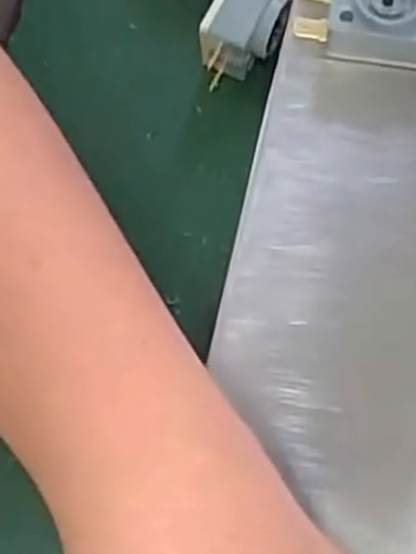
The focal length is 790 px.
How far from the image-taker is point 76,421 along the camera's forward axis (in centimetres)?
19.2

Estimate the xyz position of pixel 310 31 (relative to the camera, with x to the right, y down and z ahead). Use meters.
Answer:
(0.034, -0.083, 0.261)

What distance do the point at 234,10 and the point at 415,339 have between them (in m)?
0.127

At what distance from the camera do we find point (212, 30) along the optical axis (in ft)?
0.873

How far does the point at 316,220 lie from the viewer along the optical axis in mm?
252

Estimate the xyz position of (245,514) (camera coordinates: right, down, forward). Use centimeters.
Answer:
(0.9, 5.5, 18.8)

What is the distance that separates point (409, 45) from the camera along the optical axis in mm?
246

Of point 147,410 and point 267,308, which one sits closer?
point 147,410

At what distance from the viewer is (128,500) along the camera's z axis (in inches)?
7.18

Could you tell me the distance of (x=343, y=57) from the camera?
0.261 m

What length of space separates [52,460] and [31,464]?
11 mm

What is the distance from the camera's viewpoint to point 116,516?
7.14 inches

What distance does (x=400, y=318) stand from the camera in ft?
0.814

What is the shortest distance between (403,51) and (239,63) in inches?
2.29

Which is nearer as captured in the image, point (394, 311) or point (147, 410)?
point (147, 410)

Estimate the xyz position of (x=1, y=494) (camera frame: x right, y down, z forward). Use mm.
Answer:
(-62, 66, 260)

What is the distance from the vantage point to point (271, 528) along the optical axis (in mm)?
192

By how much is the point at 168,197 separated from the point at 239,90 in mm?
50

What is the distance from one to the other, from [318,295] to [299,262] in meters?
0.012

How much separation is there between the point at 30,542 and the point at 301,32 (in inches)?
7.18
